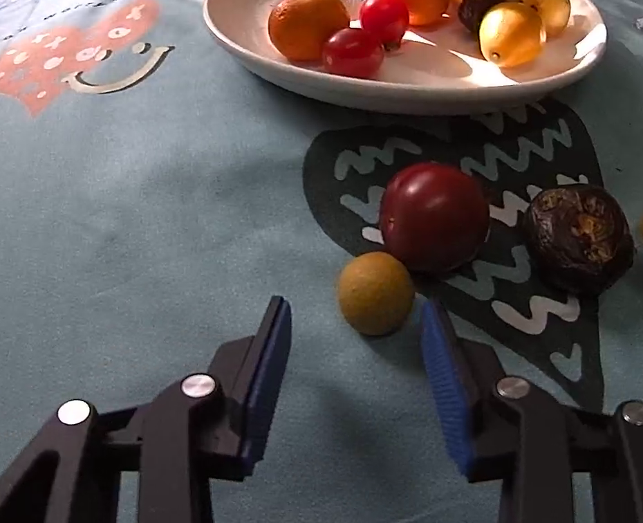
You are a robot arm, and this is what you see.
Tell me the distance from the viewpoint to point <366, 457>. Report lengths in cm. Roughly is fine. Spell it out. Twelve centimetres.
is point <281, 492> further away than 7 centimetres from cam Yes.
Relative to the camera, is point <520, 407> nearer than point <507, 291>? Yes.
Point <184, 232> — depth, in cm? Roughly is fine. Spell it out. Seventeen centimetres.
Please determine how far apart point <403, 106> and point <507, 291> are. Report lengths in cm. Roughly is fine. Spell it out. Nine centimetres.
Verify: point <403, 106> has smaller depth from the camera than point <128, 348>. No.
